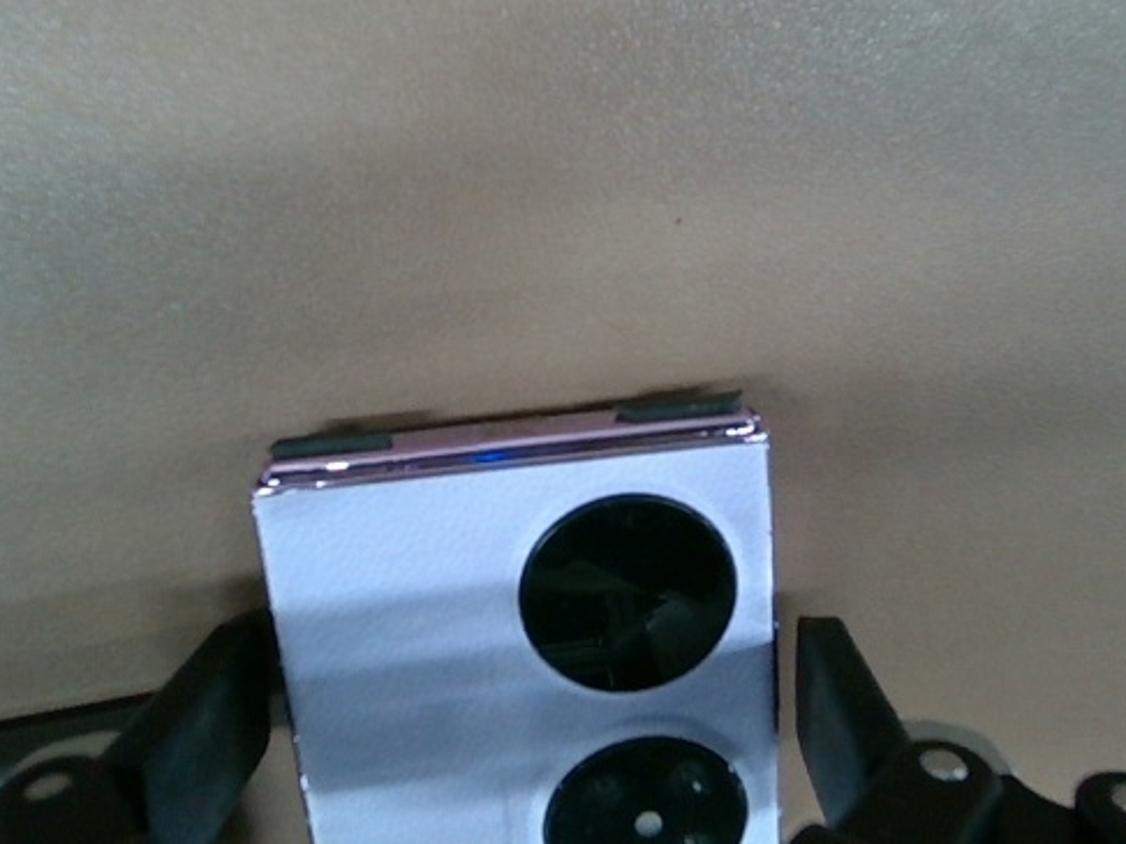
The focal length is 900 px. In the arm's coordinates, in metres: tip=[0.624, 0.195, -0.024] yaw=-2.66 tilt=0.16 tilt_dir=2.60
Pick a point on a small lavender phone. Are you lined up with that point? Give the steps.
Small lavender phone: pixel (403, 657)
Where the gripper would land: (535, 637)
Offset right in the image ~ -0.019 m
Offset up in the image ~ 0.017 m, after correcting for the viewing angle (in raw pixels, the point is below the landing spot)
Image right, in the arm's axes = (cos(yaw), sin(yaw)) = (cos(-2.66), sin(-2.66)) = (-0.886, -0.463)
Image up, in the arm's axes = (-sin(yaw), cos(yaw)) = (0.463, -0.886)
Move = offset right * image right + offset up * image up = -0.019 * (-0.886, -0.463) + 0.017 * (0.463, -0.886) = (0.025, -0.006) m
Target = tip + move = (0.624, 0.195) + (0.025, -0.006) = (0.649, 0.189) m
Distance to move = sqrt(0.025**2 + (-0.006)**2) = 0.026 m
Lined up (within 0.02 m)? 0.026 >= 0.02, so no
